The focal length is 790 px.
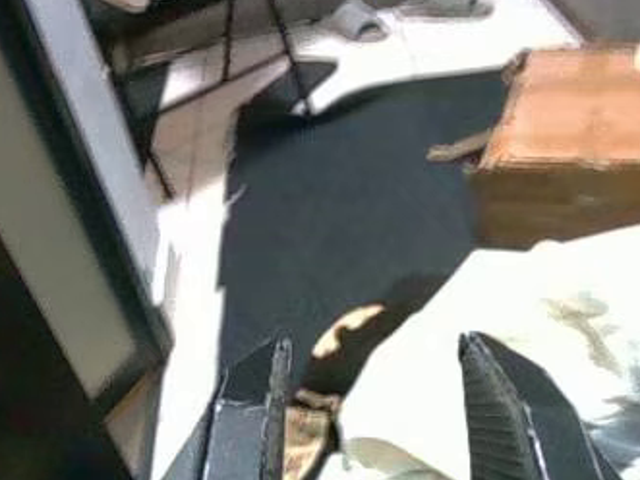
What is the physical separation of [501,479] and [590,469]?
0.038 ft

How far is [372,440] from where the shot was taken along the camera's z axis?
0.273 metres

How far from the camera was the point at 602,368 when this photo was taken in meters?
0.260

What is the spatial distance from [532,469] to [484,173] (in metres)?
1.125

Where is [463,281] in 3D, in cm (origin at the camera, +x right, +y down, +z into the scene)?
(5.7, 1.7, 32.1)

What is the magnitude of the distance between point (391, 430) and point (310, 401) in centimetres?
14.8

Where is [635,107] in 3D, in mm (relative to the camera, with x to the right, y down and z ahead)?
(467, -196, 1203)

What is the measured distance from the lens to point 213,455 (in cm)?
8.2

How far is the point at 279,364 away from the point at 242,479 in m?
0.026

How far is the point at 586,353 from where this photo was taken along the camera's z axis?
0.265m

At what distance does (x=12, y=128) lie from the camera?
0.917 m

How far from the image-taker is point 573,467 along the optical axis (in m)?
0.082

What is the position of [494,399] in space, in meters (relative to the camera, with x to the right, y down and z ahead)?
(0.021, 0.020, 0.098)

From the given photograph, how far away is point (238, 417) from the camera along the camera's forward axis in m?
0.087

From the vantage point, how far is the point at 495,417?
9.7cm

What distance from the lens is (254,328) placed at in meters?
1.238
